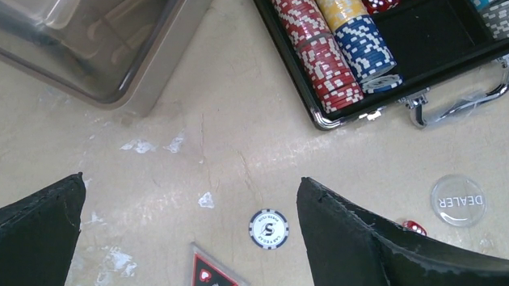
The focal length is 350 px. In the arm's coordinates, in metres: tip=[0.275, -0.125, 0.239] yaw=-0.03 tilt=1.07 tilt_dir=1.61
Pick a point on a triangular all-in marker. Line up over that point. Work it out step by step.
Triangular all-in marker: at (217, 284)
Where the gripper would land: (223, 196)
Gap right in the picture ≈ -0.005 m
Gap up in the picture ≈ -0.087 m
Picture right, in the arm's axes = (cos(yaw), sin(yaw)) = (cos(-0.03), sin(-0.03)) = (1.000, -0.030)
Picture up, in the arm's axes = (-sin(yaw), cos(yaw)) = (0.030, 1.000)
Move = gap right × picture right + gap up × picture up = -0.005 × (1.000, -0.030) + (-0.087) × (0.030, 1.000) = (-0.008, -0.087) m
New position = tip + move = (0.275, -0.125) + (-0.008, -0.087) = (0.267, -0.212) m
Length of the move = √((-0.008)² + (-0.087)²) = 0.087 m
Lined up before the move (within 0.02 m)? 0.087 ≥ 0.02, so no
